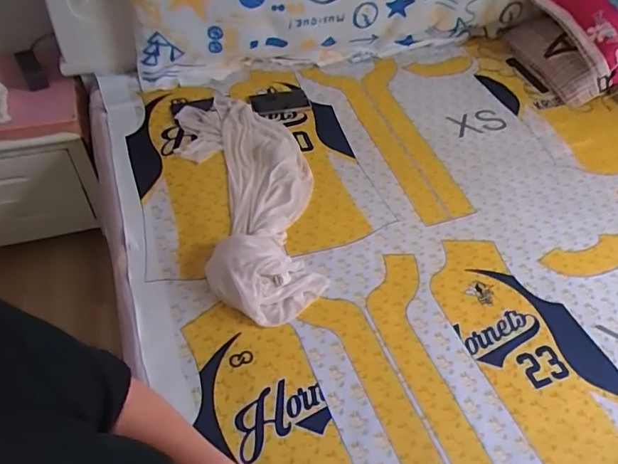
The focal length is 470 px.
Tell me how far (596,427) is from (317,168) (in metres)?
0.788

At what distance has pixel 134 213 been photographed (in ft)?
3.574

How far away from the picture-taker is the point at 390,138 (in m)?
1.271

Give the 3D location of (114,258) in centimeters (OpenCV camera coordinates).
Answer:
(-42.2, 5.8, 102.4)

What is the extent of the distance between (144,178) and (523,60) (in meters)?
1.253

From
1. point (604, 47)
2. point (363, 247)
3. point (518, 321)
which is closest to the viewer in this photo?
point (518, 321)

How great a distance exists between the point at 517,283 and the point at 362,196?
0.395 meters

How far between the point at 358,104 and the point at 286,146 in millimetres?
284

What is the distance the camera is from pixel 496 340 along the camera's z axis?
91.9 centimetres

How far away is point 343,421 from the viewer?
792 mm

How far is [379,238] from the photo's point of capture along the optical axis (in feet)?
3.480

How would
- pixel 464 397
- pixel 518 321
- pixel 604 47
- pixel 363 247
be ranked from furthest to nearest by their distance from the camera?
1. pixel 604 47
2. pixel 363 247
3. pixel 518 321
4. pixel 464 397

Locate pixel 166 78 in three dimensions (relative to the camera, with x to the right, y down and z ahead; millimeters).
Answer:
(-419, -452, 1388)

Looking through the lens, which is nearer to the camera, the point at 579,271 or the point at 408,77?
the point at 579,271

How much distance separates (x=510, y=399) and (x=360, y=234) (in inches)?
17.45

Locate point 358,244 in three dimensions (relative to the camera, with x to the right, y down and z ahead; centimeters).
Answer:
(11.1, 2.8, 104.7)

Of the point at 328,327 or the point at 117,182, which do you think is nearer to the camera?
the point at 328,327

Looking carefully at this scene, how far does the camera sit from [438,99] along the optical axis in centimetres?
137.2

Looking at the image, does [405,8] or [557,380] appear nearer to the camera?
[557,380]

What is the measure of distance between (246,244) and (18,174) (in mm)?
877

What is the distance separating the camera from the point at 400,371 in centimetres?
85.7

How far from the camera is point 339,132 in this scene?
4.135ft

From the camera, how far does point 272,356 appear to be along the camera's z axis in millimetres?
865
